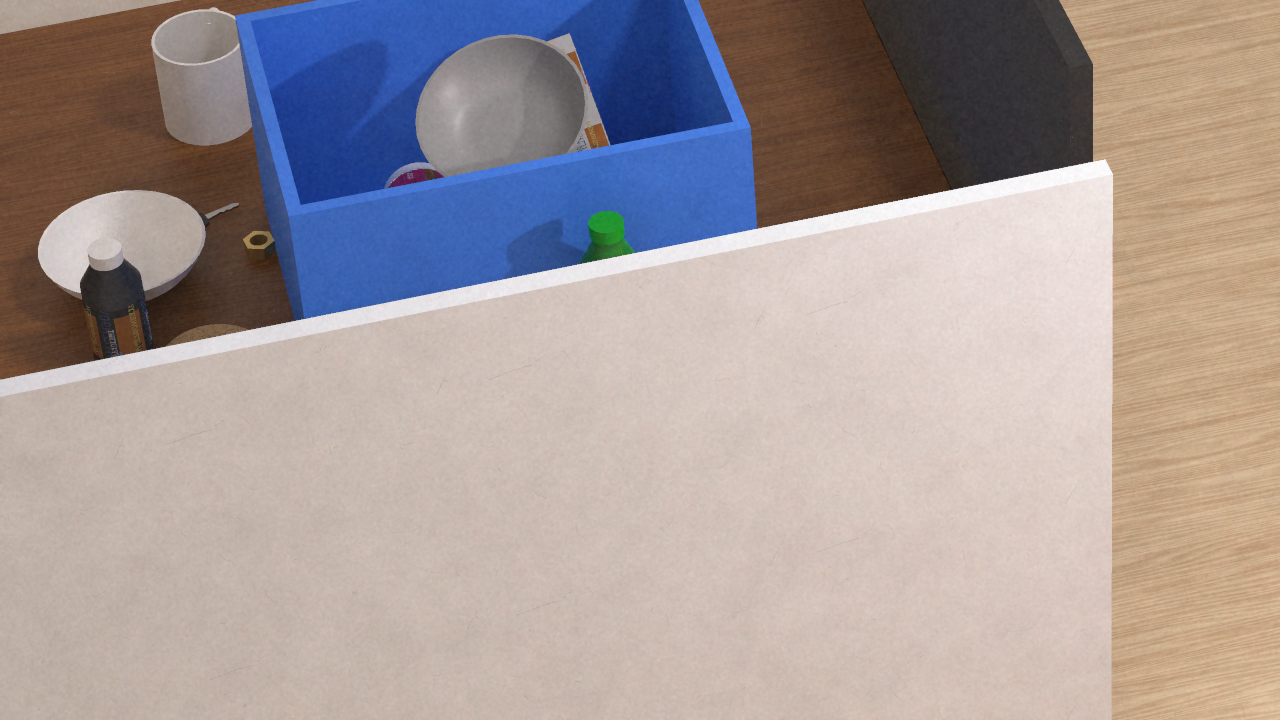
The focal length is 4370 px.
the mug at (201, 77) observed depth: 4.1 metres
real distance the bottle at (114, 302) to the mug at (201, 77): 0.3 metres
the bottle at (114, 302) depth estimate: 3.8 metres
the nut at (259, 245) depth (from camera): 4.0 metres
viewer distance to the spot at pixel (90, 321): 3.8 metres
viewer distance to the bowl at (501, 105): 3.8 metres
